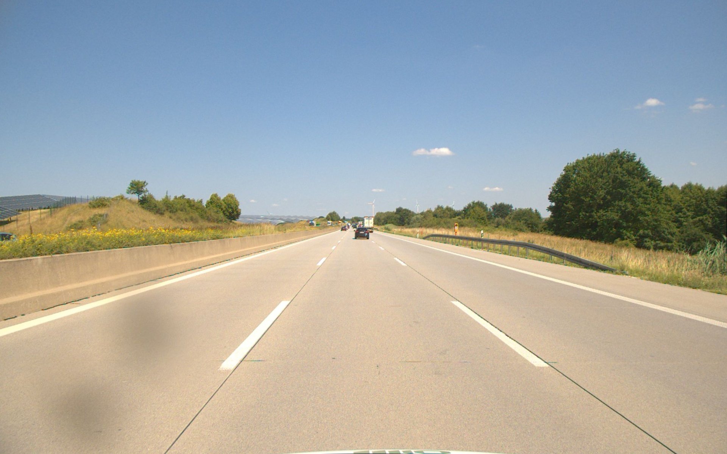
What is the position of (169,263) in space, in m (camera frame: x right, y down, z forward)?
(-6.12, 1.16, 18.70)

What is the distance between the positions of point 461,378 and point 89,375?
3767 mm

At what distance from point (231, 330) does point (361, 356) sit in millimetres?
2604

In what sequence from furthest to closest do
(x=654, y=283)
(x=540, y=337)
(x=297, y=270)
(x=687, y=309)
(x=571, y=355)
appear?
1. (x=297, y=270)
2. (x=654, y=283)
3. (x=687, y=309)
4. (x=540, y=337)
5. (x=571, y=355)

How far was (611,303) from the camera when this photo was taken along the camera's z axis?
40.5 feet

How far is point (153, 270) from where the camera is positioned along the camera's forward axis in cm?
1706

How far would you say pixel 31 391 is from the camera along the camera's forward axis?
559 cm

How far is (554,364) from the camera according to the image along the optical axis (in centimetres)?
681

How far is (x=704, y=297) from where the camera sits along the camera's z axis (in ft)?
44.7

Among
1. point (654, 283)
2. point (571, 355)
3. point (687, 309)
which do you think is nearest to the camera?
point (571, 355)

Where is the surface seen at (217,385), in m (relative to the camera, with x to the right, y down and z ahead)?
(-1.46, 1.48, 5.84)

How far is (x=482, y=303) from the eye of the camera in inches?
478

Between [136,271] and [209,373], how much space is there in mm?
10546

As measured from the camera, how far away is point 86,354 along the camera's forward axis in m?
7.20

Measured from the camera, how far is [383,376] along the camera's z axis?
20.3 ft

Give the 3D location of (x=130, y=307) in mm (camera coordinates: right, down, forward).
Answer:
(-4413, 1477, 11302)

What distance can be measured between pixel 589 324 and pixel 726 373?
3238 millimetres

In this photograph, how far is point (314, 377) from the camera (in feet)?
20.2

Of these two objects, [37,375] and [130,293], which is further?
[130,293]

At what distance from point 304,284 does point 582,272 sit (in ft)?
33.2

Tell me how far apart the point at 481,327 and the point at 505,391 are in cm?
362

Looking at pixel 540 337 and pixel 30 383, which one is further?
pixel 540 337

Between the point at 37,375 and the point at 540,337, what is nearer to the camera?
the point at 37,375
